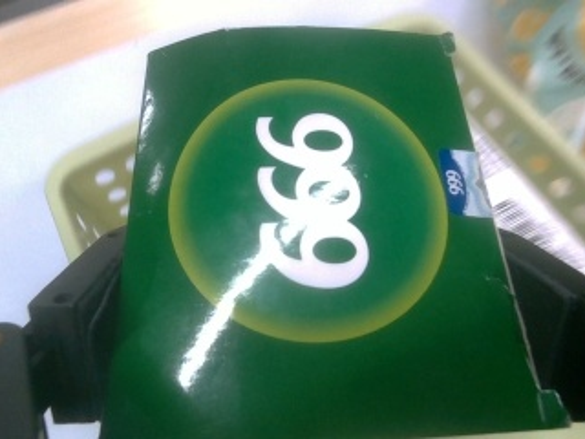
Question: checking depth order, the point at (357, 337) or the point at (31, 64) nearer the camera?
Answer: That would be the point at (357, 337).

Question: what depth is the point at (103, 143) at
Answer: The point at (103, 143) sits about 0.176 m away.

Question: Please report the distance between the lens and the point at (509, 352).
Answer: About 0.065 m.

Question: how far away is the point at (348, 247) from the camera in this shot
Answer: Its depth is about 0.066 m.

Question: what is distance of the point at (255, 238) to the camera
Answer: It's about 0.065 m away.

